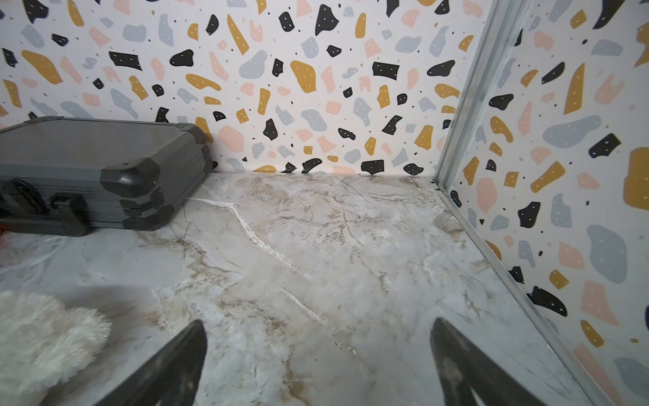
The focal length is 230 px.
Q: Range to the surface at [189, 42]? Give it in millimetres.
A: Around 422mm.
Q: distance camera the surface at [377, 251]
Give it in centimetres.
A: Somewhere near 34.1cm.
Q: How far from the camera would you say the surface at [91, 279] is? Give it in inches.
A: Roughly 11.3in.
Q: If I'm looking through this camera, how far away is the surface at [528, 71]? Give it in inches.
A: I'd estimate 14.4in.
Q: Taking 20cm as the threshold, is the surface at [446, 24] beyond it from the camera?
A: yes
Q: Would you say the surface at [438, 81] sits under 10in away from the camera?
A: no
